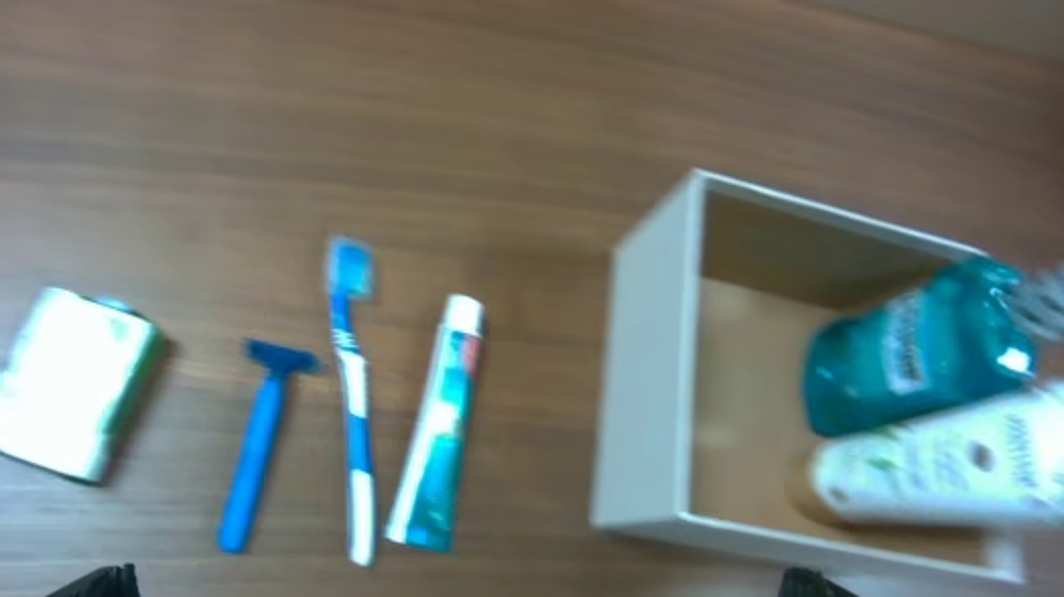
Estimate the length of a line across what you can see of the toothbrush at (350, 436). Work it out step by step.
Physical size ≈ 18.7 cm
Opposite edges: (349, 238), (352, 561)
Size in the image = √((352 − 349)² + (561 − 238)²) = 323 px
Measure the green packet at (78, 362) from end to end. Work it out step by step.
Physical size ≈ 8.7 cm
Opposite edges: (31, 462), (108, 301)
Size in the image = √((108 − 31)² + (462 − 301)²) = 178 px
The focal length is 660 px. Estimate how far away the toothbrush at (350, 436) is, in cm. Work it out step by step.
Distance = focal length × physical size ÷ size in the image = 660 × 18.7 ÷ 323 = 38.2 cm
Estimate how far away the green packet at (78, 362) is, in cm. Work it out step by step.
Distance = focal length × physical size ÷ size in the image = 660 × 8.7 ÷ 178 = 32.3 cm
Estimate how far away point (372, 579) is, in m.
0.357
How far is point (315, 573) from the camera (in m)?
0.352
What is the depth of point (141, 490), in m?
0.344
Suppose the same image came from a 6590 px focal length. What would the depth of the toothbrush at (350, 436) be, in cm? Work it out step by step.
Distance = focal length × physical size ÷ size in the image = 6590 × 18.7 ÷ 323 = 381.5 cm
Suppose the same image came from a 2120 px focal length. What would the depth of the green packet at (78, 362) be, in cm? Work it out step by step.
Distance = focal length × physical size ÷ size in the image = 2120 × 8.7 ÷ 178 = 103.6 cm
